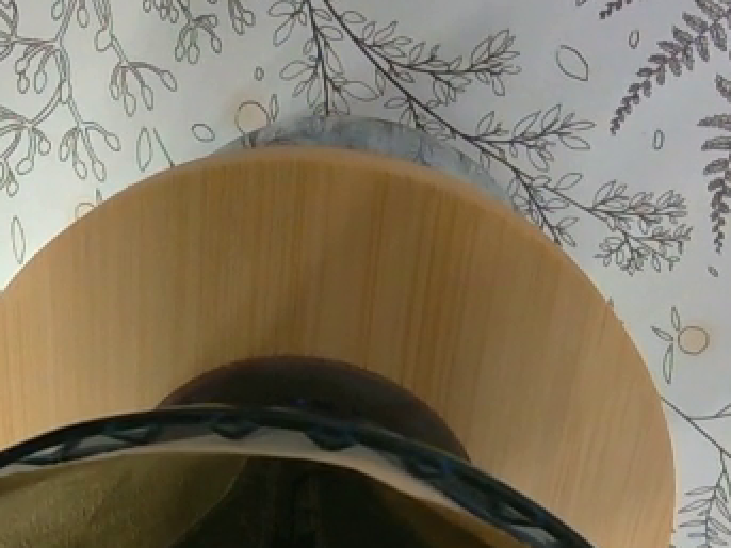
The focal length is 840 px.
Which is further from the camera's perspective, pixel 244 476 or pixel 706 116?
pixel 706 116

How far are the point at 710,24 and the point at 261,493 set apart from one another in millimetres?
169

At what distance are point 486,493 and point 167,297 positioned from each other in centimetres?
5.7

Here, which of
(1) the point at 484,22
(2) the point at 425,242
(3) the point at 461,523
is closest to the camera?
(3) the point at 461,523

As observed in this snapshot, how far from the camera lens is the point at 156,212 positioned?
12.1cm

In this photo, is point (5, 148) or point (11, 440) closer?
point (11, 440)

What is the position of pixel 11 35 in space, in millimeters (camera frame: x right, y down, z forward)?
(-93, -63, 218)

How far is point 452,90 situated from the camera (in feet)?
0.72

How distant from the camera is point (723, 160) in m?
0.22

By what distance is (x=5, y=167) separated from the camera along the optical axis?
0.23 m

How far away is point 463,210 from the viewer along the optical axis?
12.2 centimetres

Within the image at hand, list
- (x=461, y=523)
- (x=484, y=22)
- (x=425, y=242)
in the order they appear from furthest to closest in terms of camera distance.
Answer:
(x=484, y=22) > (x=425, y=242) > (x=461, y=523)

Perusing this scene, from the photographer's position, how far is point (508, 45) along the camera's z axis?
8.46 inches

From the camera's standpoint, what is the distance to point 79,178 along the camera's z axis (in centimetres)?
22.9

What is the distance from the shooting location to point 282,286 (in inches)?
4.86

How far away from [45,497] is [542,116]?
0.537 feet

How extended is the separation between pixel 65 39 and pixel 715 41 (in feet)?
0.54

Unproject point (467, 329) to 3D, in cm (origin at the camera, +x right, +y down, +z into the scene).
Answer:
(1.5, 0.8, 12.6)

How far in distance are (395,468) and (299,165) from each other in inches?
1.85

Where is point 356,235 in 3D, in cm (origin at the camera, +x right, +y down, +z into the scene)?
(-0.1, -0.5, 12.2)

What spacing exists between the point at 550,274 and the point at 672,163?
11.3 centimetres

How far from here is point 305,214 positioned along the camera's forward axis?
12.1 centimetres

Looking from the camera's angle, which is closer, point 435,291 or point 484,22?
point 435,291
